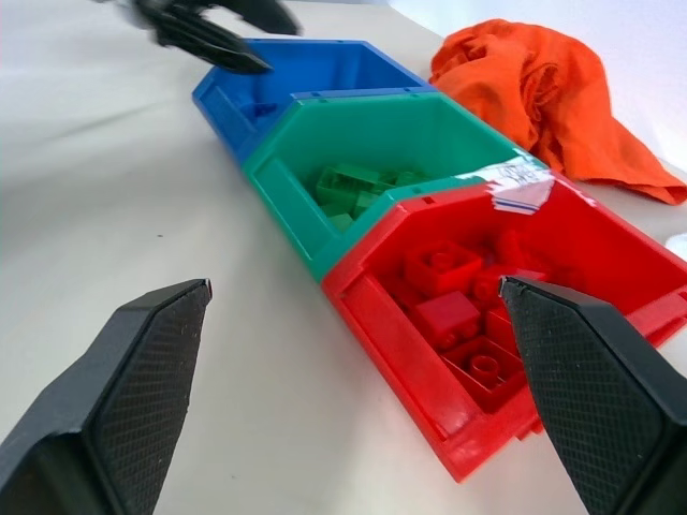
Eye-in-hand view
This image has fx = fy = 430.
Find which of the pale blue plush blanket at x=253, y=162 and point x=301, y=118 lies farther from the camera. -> not in the image
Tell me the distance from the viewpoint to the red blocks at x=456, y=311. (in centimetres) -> around 21.6 cm
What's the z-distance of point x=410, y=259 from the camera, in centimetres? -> around 23.9 cm
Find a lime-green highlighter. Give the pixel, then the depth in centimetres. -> not in the image
